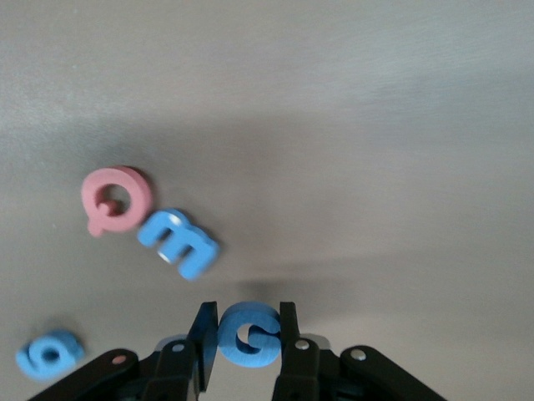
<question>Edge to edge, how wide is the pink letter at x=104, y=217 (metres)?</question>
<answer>about 0.034 metres</answer>
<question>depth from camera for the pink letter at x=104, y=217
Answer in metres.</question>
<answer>about 0.162 metres</answer>
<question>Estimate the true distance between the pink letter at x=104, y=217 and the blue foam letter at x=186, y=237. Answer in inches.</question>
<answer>about 1.7 inches</answer>
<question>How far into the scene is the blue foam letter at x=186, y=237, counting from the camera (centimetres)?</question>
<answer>about 16.4 centimetres</answer>
